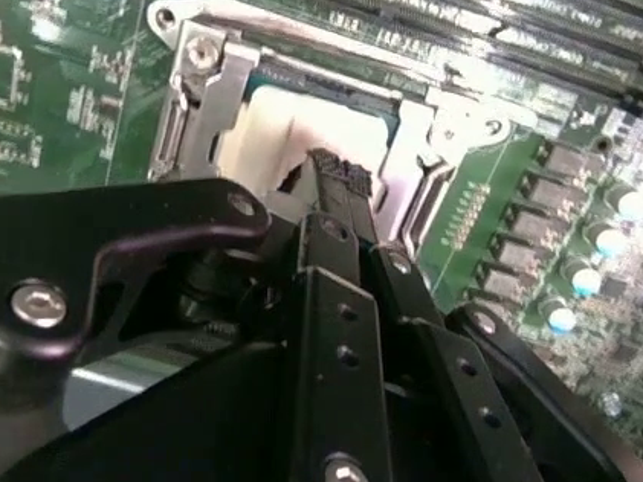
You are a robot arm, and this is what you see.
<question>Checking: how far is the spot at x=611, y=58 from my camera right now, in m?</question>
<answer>0.160</answer>
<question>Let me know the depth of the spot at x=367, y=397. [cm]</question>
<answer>7.8</answer>
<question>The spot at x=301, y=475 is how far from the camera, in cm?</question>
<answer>6.2</answer>
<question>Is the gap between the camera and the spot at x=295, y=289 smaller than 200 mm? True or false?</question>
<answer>True.</answer>
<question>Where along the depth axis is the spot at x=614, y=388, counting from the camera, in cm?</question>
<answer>21.4</answer>
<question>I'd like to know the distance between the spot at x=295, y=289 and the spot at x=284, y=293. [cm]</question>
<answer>0.6</answer>
